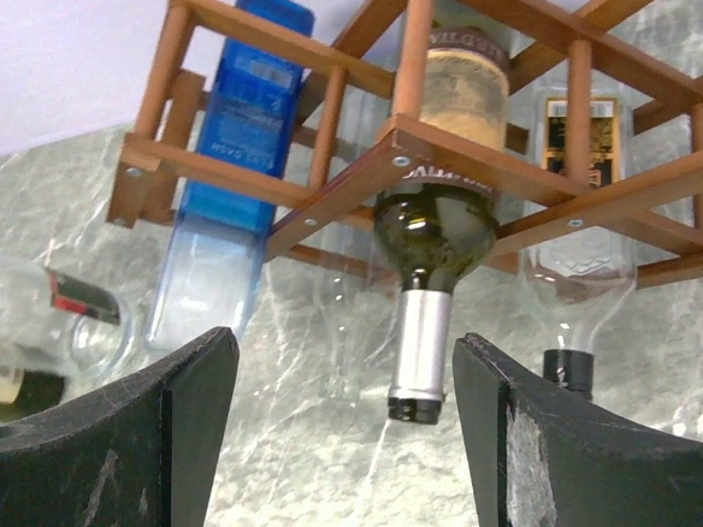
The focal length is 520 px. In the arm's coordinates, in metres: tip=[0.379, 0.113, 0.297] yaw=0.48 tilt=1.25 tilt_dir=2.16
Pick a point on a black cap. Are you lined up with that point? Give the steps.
Black cap: at (418, 412)
Where the gripper would land if lowered vertically: (439, 402)
Gap right in the picture ≈ -0.011 m
Gap up in the picture ≈ -0.004 m
Picture right, in the arm's axes = (cos(yaw), sin(yaw)) = (cos(0.48), sin(0.48)) = (0.887, 0.462)
Picture up, in the arm's axes = (-sin(yaw), cos(yaw)) = (-0.462, 0.887)
Move = gap right × picture right + gap up × picture up = -0.011 × (0.887, 0.462) + (-0.004) × (-0.462, 0.887) = (-0.008, -0.009) m
Goal = tip + move = (0.379, 0.113) + (-0.008, -0.009) = (0.371, 0.104) m
Distance to move = √((-0.008)² + (-0.009)²) = 0.012 m
Lined up (within 0.02 m)? 0.012 < 0.02, so yes
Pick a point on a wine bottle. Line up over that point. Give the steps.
Wine bottle: at (6, 301)
Where the gripper would land if lowered vertically: (439, 402)
Gap right in the picture ≈ -0.350 m
Gap up in the picture ≈ 0.095 m
Picture right, in the arm's axes = (cos(yaw), sin(yaw)) = (cos(0.48), sin(0.48)) = (0.887, 0.462)
Picture up, in the arm's axes = (-sin(yaw), cos(yaw)) = (-0.462, 0.887)
Move = gap right × picture right + gap up × picture up = -0.350 × (0.887, 0.462) + 0.095 × (-0.462, 0.887) = (-0.354, -0.077) m
Goal = tip + move = (0.379, 0.113) + (-0.354, -0.077) = (0.025, 0.036) m
Distance to move = √((-0.354)² + (-0.077)²) = 0.362 m
Lined up to begin with (within 0.02 m)? 0.362 ≥ 0.02, so no
